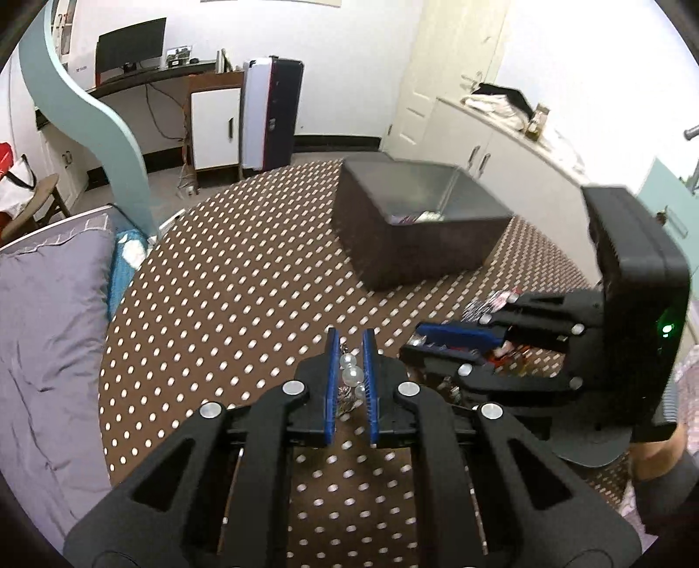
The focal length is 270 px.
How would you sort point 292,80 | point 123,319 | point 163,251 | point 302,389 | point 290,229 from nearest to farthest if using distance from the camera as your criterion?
point 302,389 < point 123,319 < point 163,251 < point 290,229 < point 292,80

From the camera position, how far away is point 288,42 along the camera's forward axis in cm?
136.5

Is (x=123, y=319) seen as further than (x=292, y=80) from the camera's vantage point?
No

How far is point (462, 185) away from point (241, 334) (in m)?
0.26

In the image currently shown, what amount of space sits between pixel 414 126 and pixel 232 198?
6.764 feet

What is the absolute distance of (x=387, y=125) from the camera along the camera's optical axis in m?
2.24

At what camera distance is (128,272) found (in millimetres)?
438

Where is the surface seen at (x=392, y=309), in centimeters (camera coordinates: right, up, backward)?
(3.0, -2.8, -19.6)

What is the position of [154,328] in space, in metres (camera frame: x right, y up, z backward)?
(-0.129, -0.038, -0.140)

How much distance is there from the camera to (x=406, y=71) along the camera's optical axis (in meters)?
1.80

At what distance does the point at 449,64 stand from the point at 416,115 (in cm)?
53.0

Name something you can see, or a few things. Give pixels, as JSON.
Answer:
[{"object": "silver chain", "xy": [351, 372]}]

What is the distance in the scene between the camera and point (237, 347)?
0.15 m

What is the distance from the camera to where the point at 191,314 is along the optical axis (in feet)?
0.52

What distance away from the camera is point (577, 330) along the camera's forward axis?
0.11 metres

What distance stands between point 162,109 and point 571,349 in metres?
2.19

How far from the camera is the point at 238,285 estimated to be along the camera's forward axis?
181 millimetres

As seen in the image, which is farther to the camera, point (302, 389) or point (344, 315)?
point (344, 315)
